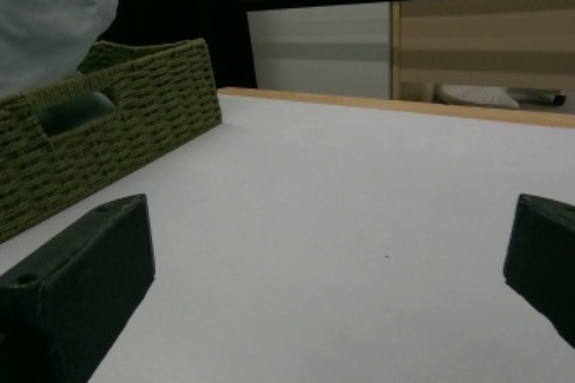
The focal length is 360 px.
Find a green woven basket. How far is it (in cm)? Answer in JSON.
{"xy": [19, 171], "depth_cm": 33.8}
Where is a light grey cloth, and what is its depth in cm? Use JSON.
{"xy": [29, 24], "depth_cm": 33.1}
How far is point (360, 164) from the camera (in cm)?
37.8
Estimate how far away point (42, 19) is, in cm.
33.5
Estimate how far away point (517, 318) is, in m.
0.203
